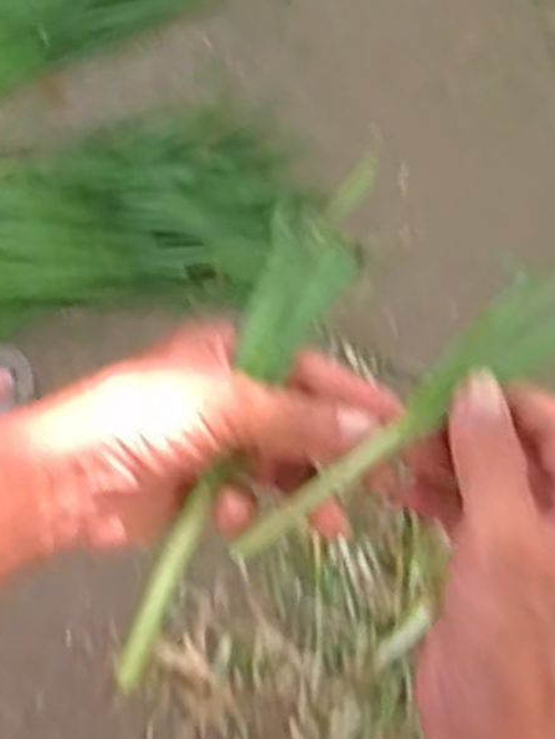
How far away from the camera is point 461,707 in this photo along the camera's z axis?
0.354 meters

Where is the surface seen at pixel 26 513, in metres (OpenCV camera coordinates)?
(-0.094, 0.053, 0.356)

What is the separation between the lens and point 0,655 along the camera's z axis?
32.99 inches

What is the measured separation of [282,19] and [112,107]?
0.746 feet

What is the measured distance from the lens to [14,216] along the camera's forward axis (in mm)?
916

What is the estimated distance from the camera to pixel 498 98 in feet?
3.546

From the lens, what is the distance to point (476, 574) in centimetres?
34.8

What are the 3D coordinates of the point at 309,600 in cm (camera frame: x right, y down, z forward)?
(2.4, 20.2, 90.0)

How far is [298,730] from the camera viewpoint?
0.869m

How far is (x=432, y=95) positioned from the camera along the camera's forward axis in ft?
3.523

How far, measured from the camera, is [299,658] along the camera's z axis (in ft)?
2.884

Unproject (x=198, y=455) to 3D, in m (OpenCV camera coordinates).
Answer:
(-0.031, 0.031, 0.365)

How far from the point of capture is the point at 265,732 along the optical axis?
86.9cm
